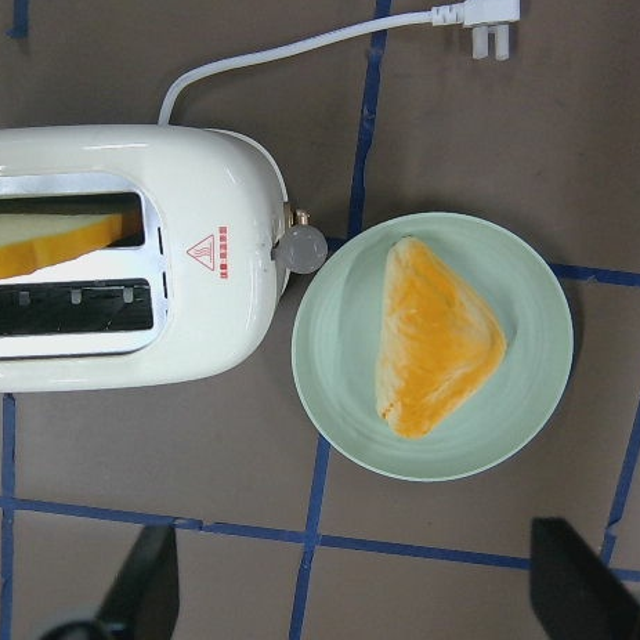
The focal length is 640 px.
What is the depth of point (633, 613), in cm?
10.8
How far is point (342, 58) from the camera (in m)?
0.430
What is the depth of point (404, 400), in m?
0.441
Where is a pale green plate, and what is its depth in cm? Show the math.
Pixel: (335, 343)
Endpoints: (292, 346), (571, 346)
Apparent size = 571 - 292 = 279 px
True size: about 19.8 cm
Depth = focal length * true size / apparent size = 640 * 19.8 / 279 = 45.4 cm
